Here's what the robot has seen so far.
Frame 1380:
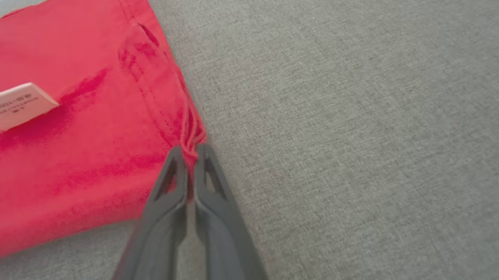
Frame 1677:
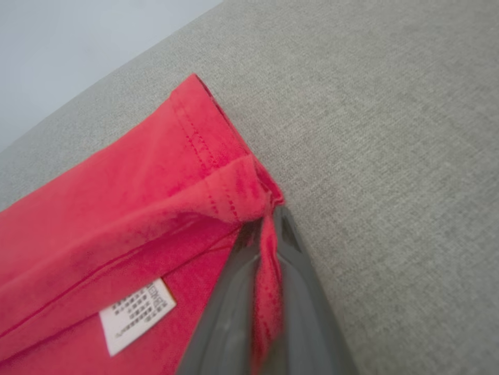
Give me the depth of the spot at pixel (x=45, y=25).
0.349 m.
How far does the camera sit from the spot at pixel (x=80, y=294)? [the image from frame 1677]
0.098 m.
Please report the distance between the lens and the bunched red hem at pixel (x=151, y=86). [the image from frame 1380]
0.145 m.
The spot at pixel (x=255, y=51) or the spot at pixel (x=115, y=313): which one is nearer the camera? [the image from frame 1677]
The spot at pixel (x=115, y=313).
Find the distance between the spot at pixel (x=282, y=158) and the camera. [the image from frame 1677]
0.102 m.
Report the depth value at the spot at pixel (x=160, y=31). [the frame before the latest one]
0.167 m.
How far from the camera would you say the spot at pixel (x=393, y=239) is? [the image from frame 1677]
0.073 m.
